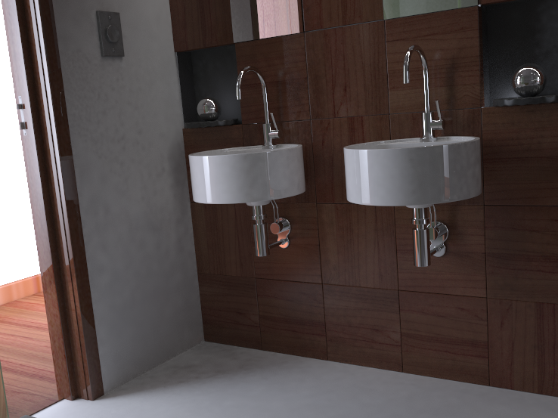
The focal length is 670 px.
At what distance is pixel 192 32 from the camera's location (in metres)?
2.74

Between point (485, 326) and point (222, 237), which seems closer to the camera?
point (485, 326)

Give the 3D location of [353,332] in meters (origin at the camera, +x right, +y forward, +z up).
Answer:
(0.29, 2.58, -0.47)

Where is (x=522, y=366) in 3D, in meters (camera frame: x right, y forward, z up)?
(0.81, 2.25, -0.53)

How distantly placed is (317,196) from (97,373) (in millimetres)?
1056

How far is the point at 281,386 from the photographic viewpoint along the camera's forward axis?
245 cm

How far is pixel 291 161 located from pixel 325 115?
0.27 metres

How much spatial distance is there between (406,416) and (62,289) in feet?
4.22

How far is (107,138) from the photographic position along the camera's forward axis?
250 cm

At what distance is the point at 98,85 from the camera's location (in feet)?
8.08

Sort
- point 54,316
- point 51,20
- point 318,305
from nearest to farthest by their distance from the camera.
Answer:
point 51,20
point 54,316
point 318,305

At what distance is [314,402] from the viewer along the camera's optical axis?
7.55 feet

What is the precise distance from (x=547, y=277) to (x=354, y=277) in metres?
0.69

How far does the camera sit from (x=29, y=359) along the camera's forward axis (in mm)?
2931

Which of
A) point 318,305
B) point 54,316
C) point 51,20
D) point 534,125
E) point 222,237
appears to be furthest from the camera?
point 222,237

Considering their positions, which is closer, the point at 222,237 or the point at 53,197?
the point at 53,197

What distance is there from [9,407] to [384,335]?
141 cm

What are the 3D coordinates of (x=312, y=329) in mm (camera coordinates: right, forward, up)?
(134, 2676, -484)

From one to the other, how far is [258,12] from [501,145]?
1.03 meters

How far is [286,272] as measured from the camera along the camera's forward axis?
2693 mm

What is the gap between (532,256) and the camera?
2.17 meters

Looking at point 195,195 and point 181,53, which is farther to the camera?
point 181,53

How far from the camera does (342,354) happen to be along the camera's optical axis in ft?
8.60
